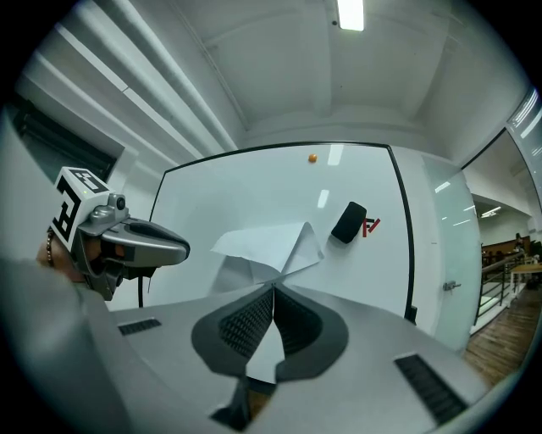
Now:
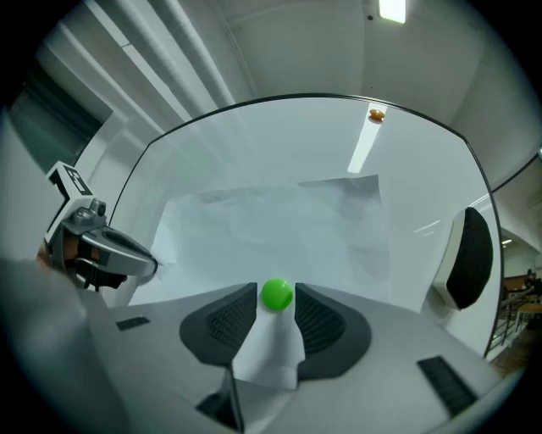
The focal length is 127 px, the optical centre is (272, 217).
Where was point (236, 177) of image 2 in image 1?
[249, 202]
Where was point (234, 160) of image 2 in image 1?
[246, 194]
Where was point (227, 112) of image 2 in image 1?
[231, 157]
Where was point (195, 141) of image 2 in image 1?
[216, 179]
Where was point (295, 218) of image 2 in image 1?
[274, 216]
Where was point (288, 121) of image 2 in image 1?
[267, 169]
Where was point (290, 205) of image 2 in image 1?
[272, 212]
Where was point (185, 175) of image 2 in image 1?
[219, 201]
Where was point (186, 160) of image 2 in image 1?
[216, 192]
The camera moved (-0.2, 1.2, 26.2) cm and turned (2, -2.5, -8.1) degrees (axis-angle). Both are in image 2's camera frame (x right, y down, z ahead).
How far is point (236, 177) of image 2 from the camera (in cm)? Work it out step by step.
Match in image 1: (249, 202)
Lens distortion: small
Without the rotation = (249, 202) rotated by (-2, 2.5, 8.1) degrees = (257, 204)
Disparity in y = 204 - 177 = 27 px
Pixels from centre = 204 - 217 = -13 px
Depth = (focal length · move down - pixels from centre · move ahead) / disparity = (127 · 1.2 - (-13) · 26.2) / 27 = (152.4 - (-340.6)) / 27 = 493 / 27 = 18.3 cm
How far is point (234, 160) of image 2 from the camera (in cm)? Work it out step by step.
Match in image 1: (246, 194)
Lens distortion: small
Without the rotation = (246, 194) rotated by (-2, 2.5, 8.1) degrees = (255, 196)
Disparity in y = 196 - 160 = 36 px
Pixels from centre = 196 - 217 = -21 px
Depth = (focal length · move down - pixels from centre · move ahead) / disparity = (127 · 1.2 - (-21) · 26.2) / 36 = (152.4 - (-550.2)) / 36 = 702.6 / 36 = 19.5 cm
